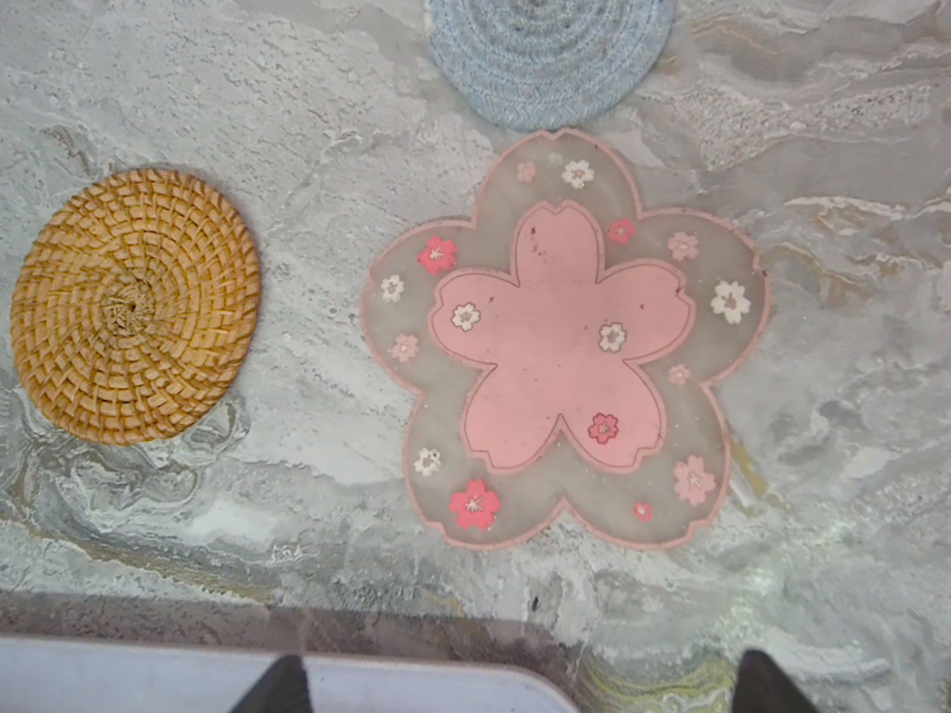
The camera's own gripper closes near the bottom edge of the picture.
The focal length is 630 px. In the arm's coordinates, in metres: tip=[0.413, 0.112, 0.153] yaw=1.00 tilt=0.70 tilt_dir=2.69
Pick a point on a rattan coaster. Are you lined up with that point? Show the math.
Rattan coaster: at (137, 305)
Spot straight below the gripper: (552, 576)
Error right in the image: about -0.169 m
Error up in the image: about 0.095 m
Image right, in the arm's axes = (cos(yaw), sin(yaw)) = (cos(1.00), sin(1.00)) = (0.540, 0.841)
Image up, in the arm's axes = (-sin(yaw), cos(yaw)) = (-0.841, 0.540)
Move = error right * image right + error up * image up = -0.169 * (0.540, 0.841) + 0.095 * (-0.841, 0.540) = (-0.171, -0.091) m
Goal = tip + move = (0.413, 0.112) + (-0.171, -0.091) = (0.242, 0.021) m
Distance to move = sqrt((-0.171)^2 + (-0.091)^2) = 0.194 m
Lined up (within 0.02 m)? 0.194 >= 0.02, so no
